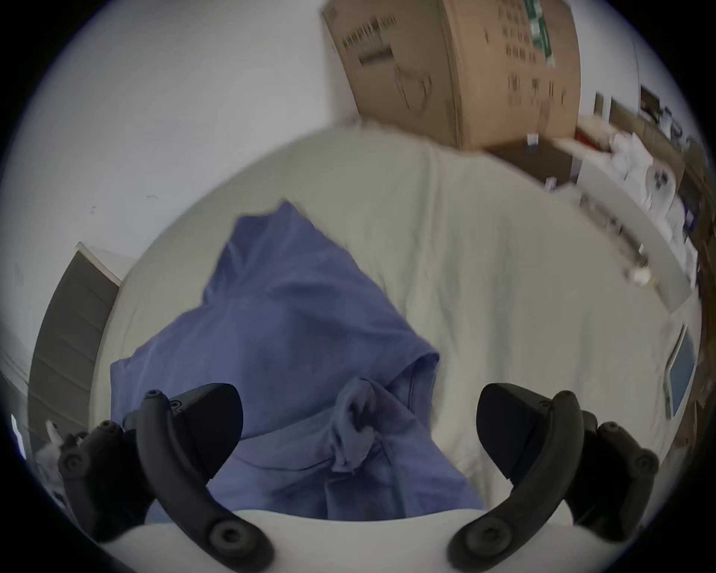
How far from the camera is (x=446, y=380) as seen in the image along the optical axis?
0.472 feet

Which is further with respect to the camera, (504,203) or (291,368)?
(504,203)

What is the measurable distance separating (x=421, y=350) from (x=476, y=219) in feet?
0.57

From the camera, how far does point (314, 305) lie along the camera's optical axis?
8.14 inches

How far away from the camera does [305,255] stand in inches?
9.52

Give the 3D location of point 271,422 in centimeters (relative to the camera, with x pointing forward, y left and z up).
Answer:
(16.6, 8.3, -13.0)

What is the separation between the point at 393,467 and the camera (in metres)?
0.12

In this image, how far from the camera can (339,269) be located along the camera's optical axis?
8.49 inches

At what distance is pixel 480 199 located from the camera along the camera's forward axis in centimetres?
23.8

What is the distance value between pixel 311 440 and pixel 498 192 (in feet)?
1.19

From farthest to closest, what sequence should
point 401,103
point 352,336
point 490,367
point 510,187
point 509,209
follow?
point 401,103 → point 510,187 → point 509,209 → point 352,336 → point 490,367

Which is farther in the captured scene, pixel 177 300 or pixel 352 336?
pixel 177 300

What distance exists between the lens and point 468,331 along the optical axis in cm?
15.9

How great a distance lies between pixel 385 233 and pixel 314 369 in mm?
168

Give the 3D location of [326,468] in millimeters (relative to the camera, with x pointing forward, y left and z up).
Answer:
(126, 24, -143)

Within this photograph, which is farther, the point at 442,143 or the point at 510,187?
the point at 442,143

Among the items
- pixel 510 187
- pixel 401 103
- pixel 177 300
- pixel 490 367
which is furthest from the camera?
pixel 401 103

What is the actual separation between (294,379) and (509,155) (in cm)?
50.9

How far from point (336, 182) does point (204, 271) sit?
28.9cm

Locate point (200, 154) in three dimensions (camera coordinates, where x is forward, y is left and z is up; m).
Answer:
(0.561, 0.606, 0.511)

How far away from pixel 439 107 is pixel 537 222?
0.946 ft

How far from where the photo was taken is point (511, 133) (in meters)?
0.29

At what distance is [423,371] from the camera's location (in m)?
0.15
